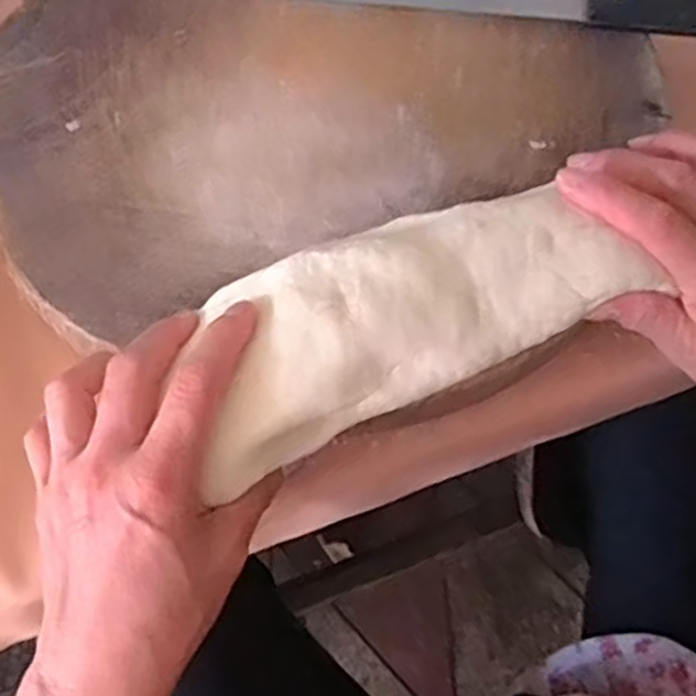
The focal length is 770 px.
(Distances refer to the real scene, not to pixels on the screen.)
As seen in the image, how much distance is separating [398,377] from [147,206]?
0.503ft

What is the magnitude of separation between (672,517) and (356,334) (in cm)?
33.8

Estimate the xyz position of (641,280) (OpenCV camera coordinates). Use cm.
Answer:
(12.0, -2.9, 33.4)

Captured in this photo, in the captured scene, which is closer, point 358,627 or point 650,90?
point 650,90

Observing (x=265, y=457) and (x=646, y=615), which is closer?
(x=265, y=457)

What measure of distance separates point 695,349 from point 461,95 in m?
0.169

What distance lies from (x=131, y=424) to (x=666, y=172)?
24.6 centimetres

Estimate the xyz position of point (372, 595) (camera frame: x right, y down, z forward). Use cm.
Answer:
(2.8, 31.5, 102.3)

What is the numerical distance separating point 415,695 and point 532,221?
2.634 feet

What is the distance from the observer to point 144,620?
0.859 ft

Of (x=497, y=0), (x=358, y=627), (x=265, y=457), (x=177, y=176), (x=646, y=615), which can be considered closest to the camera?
(x=265, y=457)

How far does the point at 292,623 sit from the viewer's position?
0.507 meters

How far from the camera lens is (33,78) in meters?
0.394

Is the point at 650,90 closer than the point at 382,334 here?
No

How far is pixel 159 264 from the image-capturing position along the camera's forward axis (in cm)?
35.4

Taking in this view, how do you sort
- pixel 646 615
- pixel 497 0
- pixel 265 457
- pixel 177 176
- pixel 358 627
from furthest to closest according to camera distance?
pixel 358 627 → pixel 646 615 → pixel 497 0 → pixel 177 176 → pixel 265 457

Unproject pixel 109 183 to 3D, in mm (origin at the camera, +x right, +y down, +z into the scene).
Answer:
(-120, -83, 370)

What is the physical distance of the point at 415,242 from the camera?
319 millimetres

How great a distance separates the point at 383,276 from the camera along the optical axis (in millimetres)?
309

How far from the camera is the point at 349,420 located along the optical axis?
0.310 metres

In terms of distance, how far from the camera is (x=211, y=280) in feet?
1.153

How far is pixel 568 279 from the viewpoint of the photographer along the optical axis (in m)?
0.325

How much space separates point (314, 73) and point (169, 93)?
0.079m
